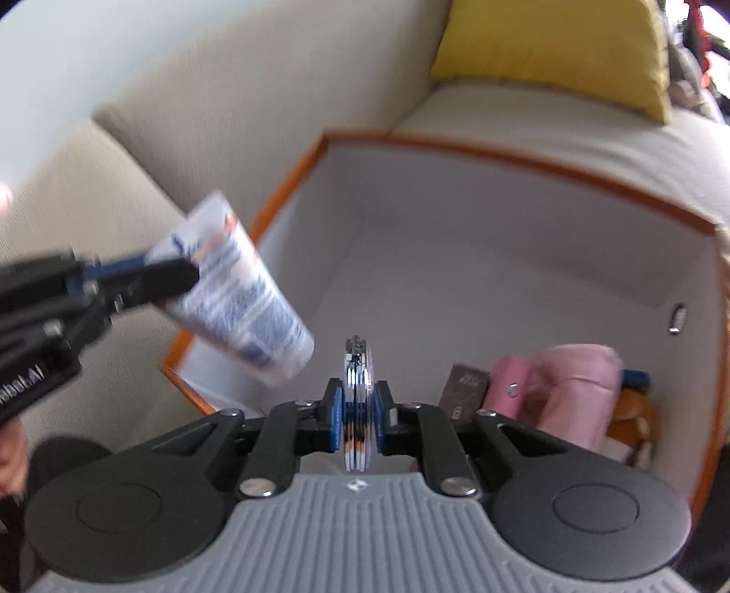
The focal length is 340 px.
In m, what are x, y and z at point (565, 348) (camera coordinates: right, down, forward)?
(0.098, 0.020, 0.144)

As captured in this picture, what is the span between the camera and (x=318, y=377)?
27.3cm

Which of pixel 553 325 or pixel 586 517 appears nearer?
pixel 586 517

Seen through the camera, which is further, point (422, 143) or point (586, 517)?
point (422, 143)

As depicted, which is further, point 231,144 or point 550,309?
point 231,144

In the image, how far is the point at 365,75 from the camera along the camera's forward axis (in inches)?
17.85

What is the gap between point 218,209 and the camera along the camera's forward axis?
0.13 m

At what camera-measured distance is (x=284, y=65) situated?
14.70 inches

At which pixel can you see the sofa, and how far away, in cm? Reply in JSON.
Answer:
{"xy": [205, 91], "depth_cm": 32.2}

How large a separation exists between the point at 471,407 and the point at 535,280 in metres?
0.13

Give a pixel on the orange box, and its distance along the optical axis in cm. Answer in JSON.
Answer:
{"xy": [291, 182], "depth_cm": 23.3}

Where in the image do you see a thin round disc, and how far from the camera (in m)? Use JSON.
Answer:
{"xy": [358, 365], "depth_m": 0.125}

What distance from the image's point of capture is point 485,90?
466 millimetres

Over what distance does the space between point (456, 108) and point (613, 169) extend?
0.27 meters

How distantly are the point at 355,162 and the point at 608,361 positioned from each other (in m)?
0.22

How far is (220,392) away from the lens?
22.5 cm

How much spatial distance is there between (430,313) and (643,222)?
0.579ft

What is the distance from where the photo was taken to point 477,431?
7.9cm

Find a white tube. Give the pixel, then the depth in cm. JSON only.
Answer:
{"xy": [241, 297], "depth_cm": 15.1}

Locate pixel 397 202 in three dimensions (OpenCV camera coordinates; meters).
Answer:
(0.028, -0.089, 0.276)

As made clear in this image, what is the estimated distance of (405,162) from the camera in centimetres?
23.1
